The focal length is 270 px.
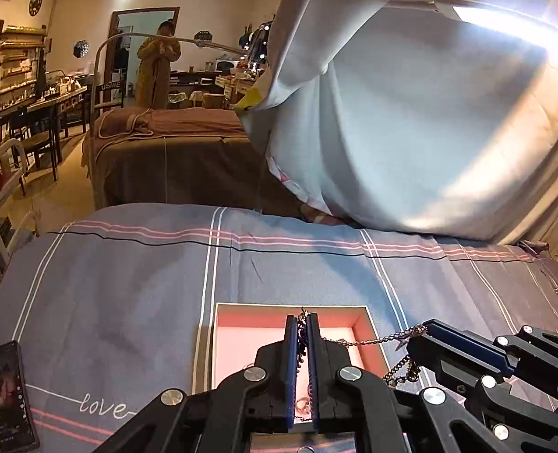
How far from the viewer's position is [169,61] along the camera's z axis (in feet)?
8.633

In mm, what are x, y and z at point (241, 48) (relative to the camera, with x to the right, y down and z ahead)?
(-702, -3086, 3887)

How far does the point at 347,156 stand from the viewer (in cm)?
53.9

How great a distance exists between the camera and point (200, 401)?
0.217 feet

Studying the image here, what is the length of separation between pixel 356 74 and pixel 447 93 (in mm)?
196

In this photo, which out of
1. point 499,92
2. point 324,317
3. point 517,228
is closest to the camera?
point 324,317

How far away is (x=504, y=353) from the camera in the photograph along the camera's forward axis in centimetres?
8.5

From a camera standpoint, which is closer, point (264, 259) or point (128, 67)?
point (264, 259)

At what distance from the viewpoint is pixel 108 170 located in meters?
0.963

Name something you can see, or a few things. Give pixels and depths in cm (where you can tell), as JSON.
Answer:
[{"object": "phone", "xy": [10, 401]}, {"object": "blue striped bedspread", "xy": [127, 300], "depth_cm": 32.7}, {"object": "pale curtain", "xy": [413, 124], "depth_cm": 48.0}, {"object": "brown massage bed", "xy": [171, 155], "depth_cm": 102.5}]

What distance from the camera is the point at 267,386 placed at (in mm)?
73

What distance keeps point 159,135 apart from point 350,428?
1.190m

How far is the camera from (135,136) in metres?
0.980

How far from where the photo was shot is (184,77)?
3940 mm

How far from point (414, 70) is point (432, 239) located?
1.330 feet

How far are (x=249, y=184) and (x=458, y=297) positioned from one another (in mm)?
974

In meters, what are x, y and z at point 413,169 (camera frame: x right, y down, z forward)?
(0.287, -0.129, 0.520)

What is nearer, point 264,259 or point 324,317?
point 324,317
